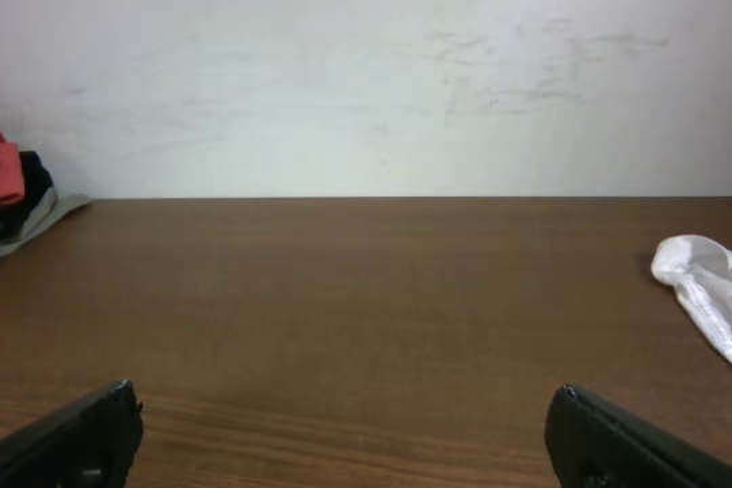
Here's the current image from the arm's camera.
Would a 0.1 meters advance of the TCP along its approach vector fall short of the white cloth at pixel (x=724, y=282)?
=> Yep.
Compute the lateral displacement of the white cloth at pixel (x=724, y=282) from the center of the fingertips.
=> Right by 0.32 meters.
